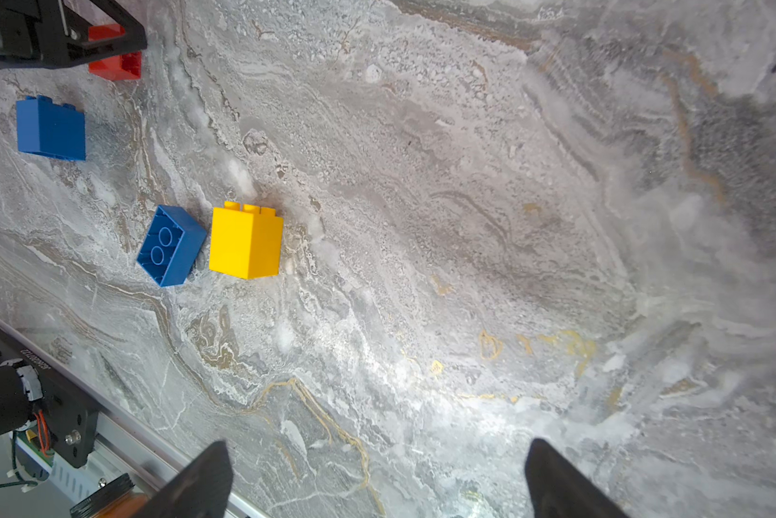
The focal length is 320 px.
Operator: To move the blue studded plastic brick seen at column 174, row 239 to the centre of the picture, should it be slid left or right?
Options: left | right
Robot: right
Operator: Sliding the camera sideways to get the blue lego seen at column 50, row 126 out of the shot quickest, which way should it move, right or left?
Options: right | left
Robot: right
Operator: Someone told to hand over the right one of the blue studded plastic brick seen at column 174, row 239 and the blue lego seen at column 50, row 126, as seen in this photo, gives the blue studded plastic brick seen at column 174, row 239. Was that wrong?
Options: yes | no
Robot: no
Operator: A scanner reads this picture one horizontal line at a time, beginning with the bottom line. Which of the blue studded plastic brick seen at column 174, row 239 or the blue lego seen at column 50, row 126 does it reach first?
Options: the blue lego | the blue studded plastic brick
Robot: the blue studded plastic brick
